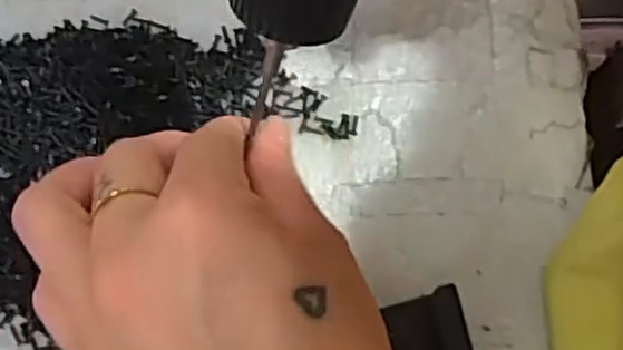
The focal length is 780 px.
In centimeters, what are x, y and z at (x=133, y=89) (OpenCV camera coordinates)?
(-6.8, -3.2, 29.1)

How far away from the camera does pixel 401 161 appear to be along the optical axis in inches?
11.79

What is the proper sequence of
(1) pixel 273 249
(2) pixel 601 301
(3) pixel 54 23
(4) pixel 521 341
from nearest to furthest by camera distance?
(1) pixel 273 249
(2) pixel 601 301
(4) pixel 521 341
(3) pixel 54 23

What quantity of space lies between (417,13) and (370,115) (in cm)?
5.3

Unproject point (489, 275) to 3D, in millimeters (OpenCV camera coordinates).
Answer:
(64, 37, 288)

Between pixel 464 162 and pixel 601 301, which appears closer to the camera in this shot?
pixel 601 301

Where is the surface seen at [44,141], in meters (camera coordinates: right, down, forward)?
(-0.099, -0.013, 0.280)

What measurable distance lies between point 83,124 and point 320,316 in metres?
0.142

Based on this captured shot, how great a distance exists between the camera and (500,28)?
32.5 cm

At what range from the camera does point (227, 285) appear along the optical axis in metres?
0.177

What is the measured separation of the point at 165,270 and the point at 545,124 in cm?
18.7

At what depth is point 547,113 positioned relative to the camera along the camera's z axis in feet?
1.028

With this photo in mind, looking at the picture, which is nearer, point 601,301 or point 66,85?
point 601,301

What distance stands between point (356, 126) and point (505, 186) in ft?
0.198

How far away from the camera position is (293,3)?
19.4cm

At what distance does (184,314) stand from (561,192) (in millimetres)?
176

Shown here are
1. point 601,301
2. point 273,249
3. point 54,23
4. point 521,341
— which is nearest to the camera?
point 273,249

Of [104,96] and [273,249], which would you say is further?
[104,96]

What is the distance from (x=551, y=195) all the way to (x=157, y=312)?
0.175 meters

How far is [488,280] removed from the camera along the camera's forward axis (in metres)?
0.287

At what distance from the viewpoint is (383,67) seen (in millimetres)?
316

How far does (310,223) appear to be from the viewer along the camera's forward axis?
0.209 meters

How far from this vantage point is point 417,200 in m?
0.295
